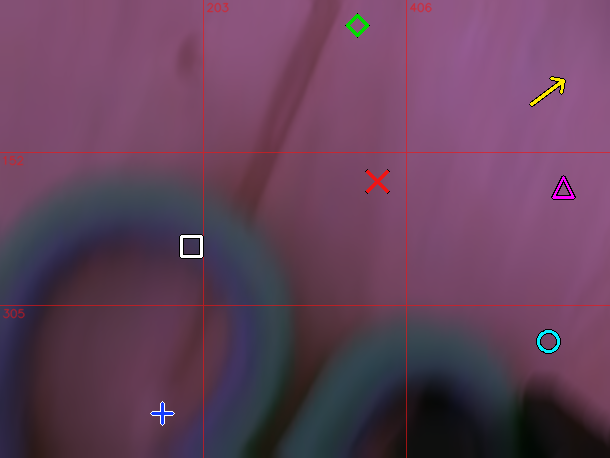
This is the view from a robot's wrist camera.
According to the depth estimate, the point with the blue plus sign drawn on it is 106 millimeters from the camera.
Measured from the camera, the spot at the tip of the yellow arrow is 104 millimeters away.
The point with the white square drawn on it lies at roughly 100 millimeters from the camera.
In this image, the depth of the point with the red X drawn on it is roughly 104 millimeters.
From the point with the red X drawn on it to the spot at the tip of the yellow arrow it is 29 millimeters.
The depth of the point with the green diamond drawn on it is 103 millimeters.
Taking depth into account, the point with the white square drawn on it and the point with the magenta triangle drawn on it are 50 millimeters apart.
